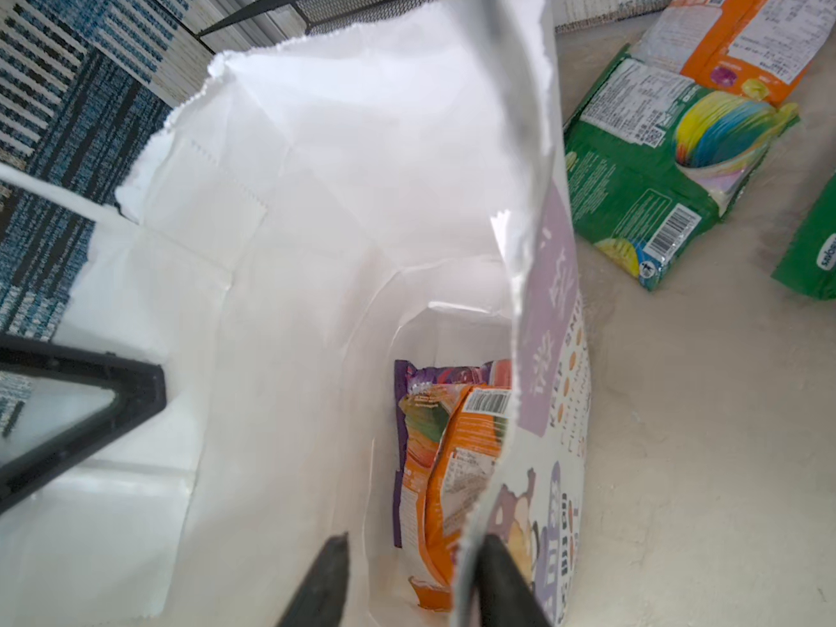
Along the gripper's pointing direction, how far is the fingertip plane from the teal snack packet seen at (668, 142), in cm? Around 27.0 cm forward.
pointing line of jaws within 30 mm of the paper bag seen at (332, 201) no
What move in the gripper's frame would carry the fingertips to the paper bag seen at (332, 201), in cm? The hand-frame displacement from the fingertips to the paper bag seen at (332, 201) is 3.7 cm to the left, 4.1 cm up and 15.1 cm forward.
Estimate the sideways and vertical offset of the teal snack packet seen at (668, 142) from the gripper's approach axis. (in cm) Shift 19.0 cm to the right and 5.5 cm up.
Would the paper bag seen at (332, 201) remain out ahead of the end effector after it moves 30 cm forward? no
